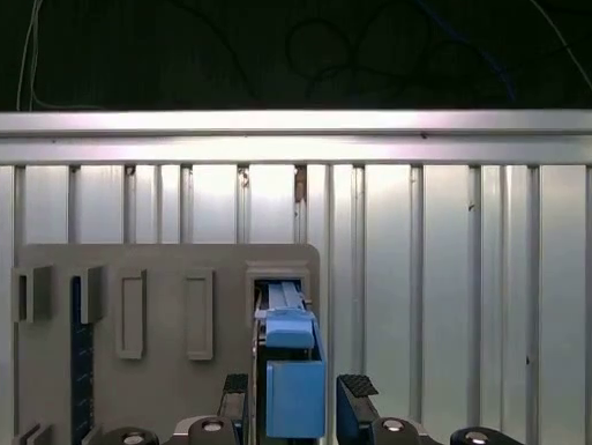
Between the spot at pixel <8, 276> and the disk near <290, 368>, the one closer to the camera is the disk near <290, 368>.
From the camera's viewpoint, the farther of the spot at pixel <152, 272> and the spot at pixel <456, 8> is the spot at pixel <456, 8>.
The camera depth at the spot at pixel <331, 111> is 318 millimetres.
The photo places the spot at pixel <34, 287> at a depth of 282 millimetres.
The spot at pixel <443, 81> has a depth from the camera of 1155 millimetres.
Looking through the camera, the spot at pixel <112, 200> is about 314 millimetres away.
